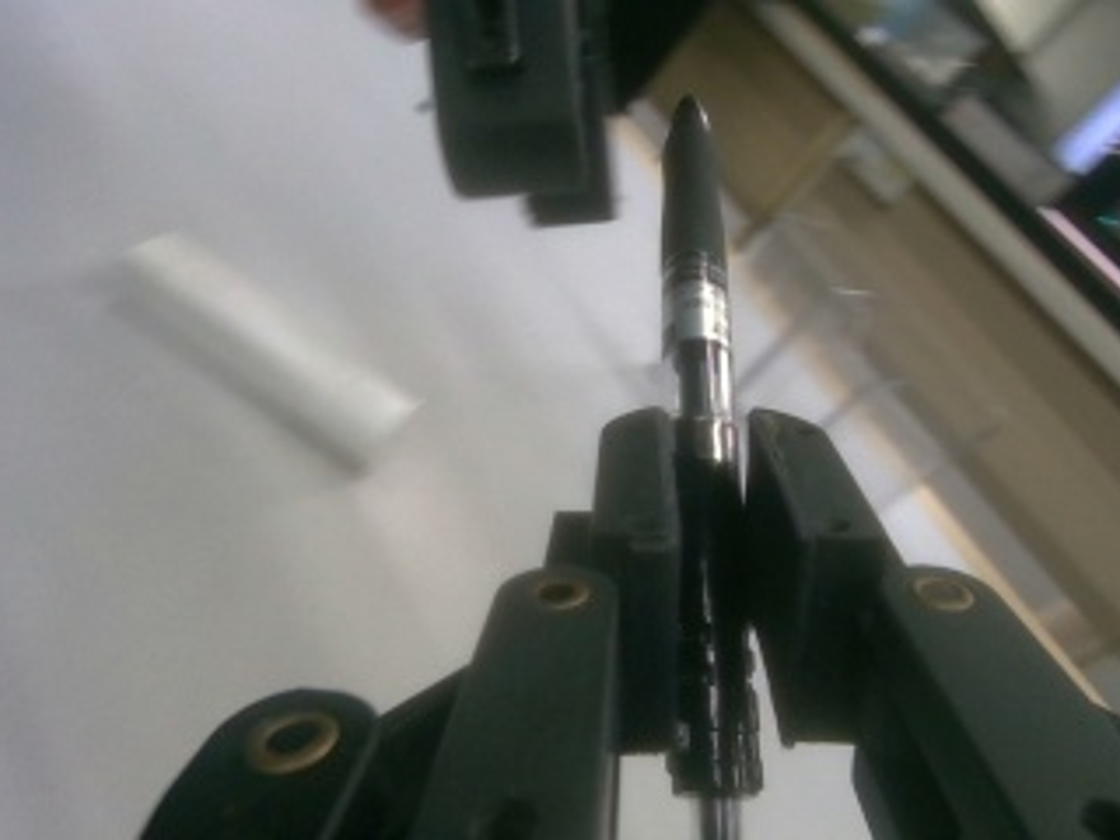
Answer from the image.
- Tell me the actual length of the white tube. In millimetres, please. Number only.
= 87
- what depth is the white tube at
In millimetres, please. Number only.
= 220
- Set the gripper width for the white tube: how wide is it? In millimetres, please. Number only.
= 26
